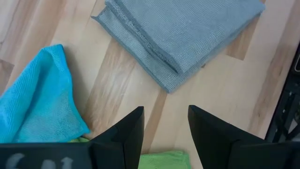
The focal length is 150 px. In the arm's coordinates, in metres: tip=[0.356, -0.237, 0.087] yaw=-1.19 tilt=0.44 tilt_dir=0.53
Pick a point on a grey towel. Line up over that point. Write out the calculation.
Grey towel: pixel (187, 33)
Where the gripper would land: (164, 106)
Error right in the image ≈ 0.030 m
Error up in the image ≈ 0.092 m
Image right, in the arm's axes = (cos(yaw), sin(yaw)) = (cos(-1.19), sin(-1.19)) = (0.372, -0.928)
Image up, in the arm's axes = (-sin(yaw), cos(yaw)) = (0.928, 0.372)
Move = error right × image right + error up × image up = 0.030 × (0.372, -0.928) + 0.092 × (0.928, 0.372) = (0.097, 0.006) m
Goal = tip + move = (0.356, -0.237) + (0.097, 0.006) = (0.453, -0.231) m
Distance to move = √(0.097² + 0.006²) = 0.097 m
Lined up before moving (within 0.02 m)? 0.097 ≥ 0.02, so no
